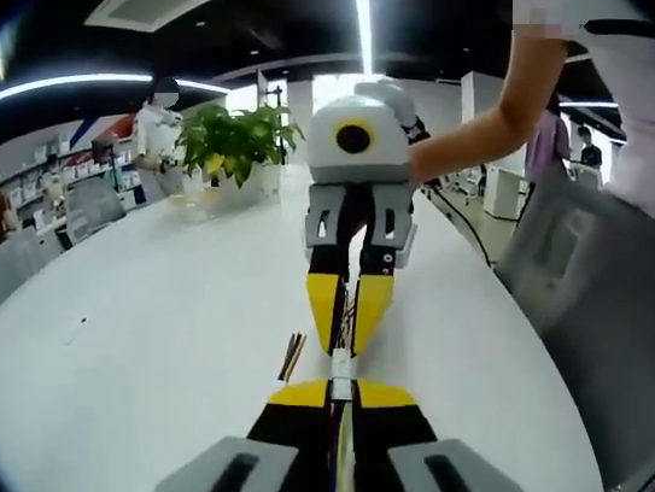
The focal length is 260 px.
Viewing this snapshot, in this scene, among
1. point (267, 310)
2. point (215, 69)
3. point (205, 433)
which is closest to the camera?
point (205, 433)

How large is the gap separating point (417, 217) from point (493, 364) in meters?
0.430

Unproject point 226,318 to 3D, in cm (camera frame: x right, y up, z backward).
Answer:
(-11.4, -7.9, -25.9)

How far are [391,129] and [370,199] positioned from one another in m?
0.060

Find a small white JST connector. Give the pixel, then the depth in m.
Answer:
(343,365), 0.123 m

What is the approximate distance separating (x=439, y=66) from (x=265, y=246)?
5.737m

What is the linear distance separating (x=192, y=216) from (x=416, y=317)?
0.640 meters

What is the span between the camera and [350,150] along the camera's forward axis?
0.173 metres

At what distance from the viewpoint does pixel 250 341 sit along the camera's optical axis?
227 mm

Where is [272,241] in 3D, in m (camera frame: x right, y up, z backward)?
(-0.101, 0.008, -0.457)

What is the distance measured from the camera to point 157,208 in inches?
35.15

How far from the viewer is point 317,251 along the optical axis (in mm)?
172

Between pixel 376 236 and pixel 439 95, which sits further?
pixel 439 95

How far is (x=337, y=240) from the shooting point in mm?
175

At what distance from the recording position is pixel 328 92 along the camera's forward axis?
5.106m

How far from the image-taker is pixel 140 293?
306 millimetres

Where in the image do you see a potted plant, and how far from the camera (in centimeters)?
[237, 140], 61.3 centimeters

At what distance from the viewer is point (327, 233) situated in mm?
179

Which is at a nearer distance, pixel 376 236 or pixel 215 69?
pixel 376 236
